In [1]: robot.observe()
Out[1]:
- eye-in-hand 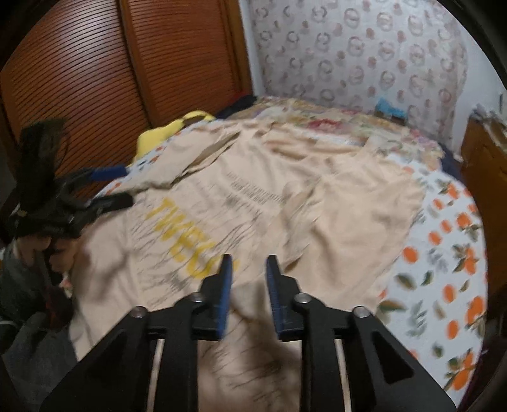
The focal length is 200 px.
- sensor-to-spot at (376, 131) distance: 91.4 centimetres.
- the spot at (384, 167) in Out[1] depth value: 24.6 centimetres.
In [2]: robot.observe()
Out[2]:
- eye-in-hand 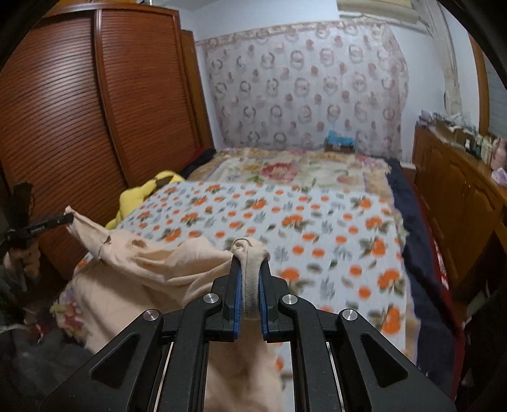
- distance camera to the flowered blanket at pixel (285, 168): 130.4 centimetres.
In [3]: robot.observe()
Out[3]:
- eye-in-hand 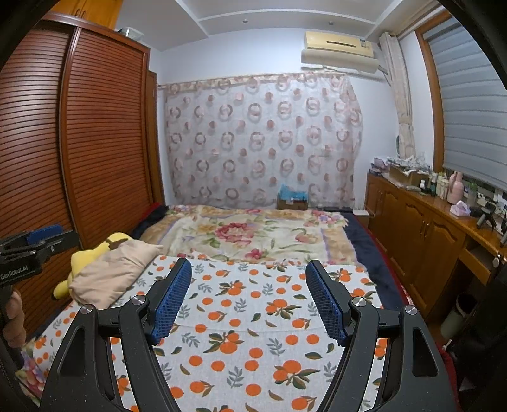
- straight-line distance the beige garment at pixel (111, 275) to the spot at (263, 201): 199.1 centimetres.
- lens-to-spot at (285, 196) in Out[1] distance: 23.9 centimetres.
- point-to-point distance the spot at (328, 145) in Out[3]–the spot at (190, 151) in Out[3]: 159.7 centimetres.
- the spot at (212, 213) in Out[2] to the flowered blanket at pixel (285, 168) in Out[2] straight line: 95.9 centimetres.
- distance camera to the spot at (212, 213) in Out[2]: 45.7 centimetres.
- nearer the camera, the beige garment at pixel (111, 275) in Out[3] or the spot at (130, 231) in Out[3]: The beige garment at pixel (111, 275) in Out[3].
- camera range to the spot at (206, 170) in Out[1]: 31.5 centimetres.
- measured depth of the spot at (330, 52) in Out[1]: 133.0 centimetres.
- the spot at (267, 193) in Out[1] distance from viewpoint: 25.0 centimetres.
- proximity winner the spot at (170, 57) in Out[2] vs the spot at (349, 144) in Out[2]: The spot at (170, 57) in Out[2].
